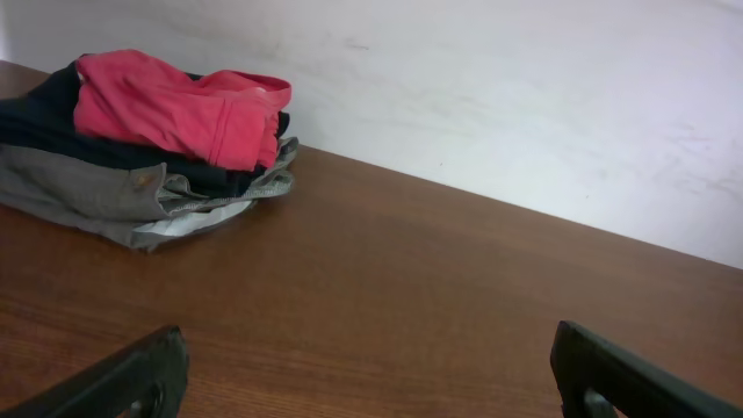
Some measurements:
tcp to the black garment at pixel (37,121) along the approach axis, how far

11 in.

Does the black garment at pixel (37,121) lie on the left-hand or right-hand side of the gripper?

Left.

